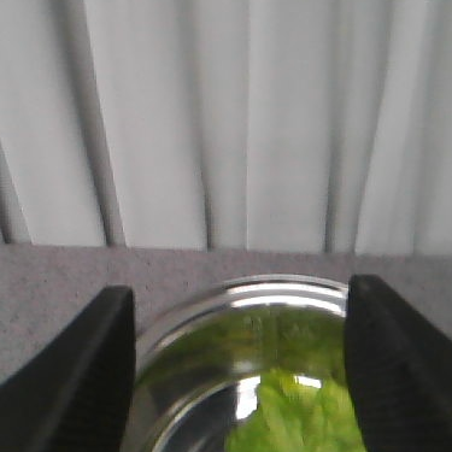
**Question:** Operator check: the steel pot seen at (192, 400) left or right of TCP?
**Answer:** left

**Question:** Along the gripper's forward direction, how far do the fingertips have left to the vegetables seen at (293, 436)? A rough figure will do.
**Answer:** 20 centimeters

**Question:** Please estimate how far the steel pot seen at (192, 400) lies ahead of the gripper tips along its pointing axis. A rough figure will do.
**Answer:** 24 centimeters

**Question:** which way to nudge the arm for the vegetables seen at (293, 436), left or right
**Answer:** right

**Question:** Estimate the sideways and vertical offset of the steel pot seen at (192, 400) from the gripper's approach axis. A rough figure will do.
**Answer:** left by 3 centimeters, down by 24 centimeters

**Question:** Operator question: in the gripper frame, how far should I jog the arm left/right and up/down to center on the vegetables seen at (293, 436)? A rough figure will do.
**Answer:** right by 4 centimeters, down by 24 centimeters

